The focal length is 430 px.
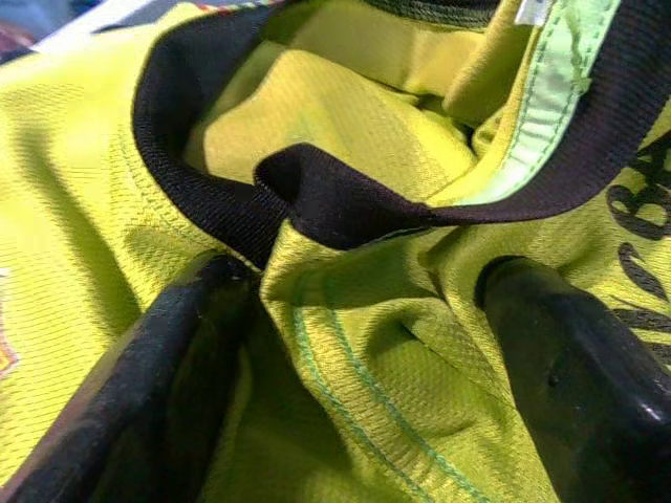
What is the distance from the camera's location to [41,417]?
7.4cm

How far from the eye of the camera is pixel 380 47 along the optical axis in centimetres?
10.4

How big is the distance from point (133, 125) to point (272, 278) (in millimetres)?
45

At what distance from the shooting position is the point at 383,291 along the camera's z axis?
3.65 inches

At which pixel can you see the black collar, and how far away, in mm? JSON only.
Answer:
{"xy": [316, 200], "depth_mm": 76}

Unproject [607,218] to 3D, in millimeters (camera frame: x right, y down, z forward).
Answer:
(62, -8, 97)

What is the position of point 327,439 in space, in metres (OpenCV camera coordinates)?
(-0.003, 0.039, 0.088)

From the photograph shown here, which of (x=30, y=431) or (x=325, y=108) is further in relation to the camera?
(x=325, y=108)

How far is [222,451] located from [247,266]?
3.6cm

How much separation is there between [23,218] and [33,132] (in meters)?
0.026

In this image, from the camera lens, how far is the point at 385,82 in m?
0.111

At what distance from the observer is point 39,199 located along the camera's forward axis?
9.5 centimetres

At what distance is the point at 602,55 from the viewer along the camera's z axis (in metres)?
0.071

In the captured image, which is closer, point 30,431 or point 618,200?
point 30,431

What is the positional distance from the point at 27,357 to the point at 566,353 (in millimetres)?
95

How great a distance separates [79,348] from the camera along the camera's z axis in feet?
0.265

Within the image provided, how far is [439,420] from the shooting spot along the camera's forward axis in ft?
0.283
